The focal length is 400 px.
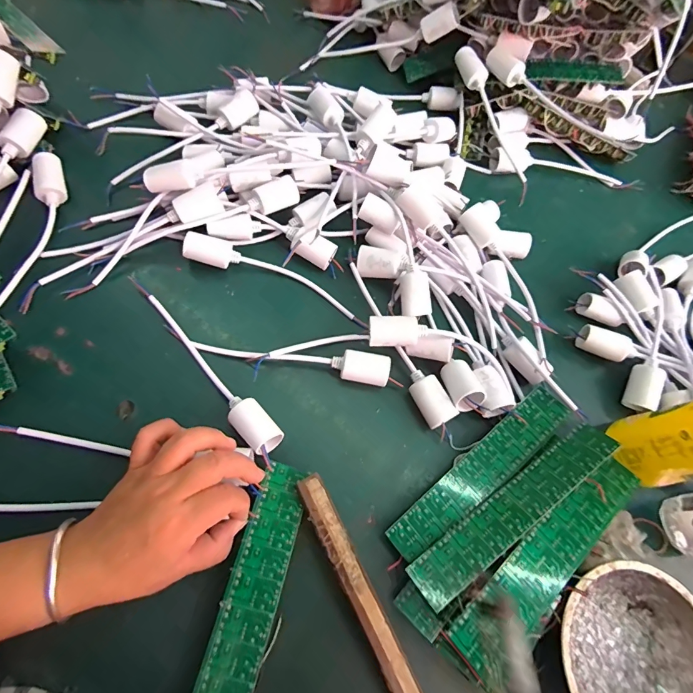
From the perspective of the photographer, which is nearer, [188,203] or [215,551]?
[215,551]

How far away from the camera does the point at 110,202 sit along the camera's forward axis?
0.433m

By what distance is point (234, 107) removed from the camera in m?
0.472

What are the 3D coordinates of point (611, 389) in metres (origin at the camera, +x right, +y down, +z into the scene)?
(0.280, 0.046, 0.426)

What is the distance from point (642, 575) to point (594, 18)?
65.1cm

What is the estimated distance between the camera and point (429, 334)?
0.377m

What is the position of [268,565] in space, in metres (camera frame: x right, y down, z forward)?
(-0.059, 0.166, 0.305)

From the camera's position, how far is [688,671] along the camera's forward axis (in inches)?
12.16

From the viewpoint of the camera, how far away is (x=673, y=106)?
2.132 ft

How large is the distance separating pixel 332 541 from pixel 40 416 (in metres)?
0.265

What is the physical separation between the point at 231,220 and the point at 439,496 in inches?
13.11

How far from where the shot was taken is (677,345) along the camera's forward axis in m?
0.424

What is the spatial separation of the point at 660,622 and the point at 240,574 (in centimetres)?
34.1

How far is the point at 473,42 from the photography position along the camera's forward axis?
1.748ft

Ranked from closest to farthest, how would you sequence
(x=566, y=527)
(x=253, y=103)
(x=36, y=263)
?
(x=566, y=527), (x=36, y=263), (x=253, y=103)

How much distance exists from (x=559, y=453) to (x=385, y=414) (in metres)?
0.153

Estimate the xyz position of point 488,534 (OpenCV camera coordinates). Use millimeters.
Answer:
(111, 147, 314)

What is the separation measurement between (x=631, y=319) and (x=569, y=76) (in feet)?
1.052

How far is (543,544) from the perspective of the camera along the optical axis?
0.315m

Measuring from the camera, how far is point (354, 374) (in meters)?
0.374

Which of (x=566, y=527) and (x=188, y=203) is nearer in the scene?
(x=566, y=527)

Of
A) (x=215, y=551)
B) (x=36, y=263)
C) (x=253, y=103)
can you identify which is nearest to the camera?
(x=215, y=551)

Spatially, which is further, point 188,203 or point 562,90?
point 562,90
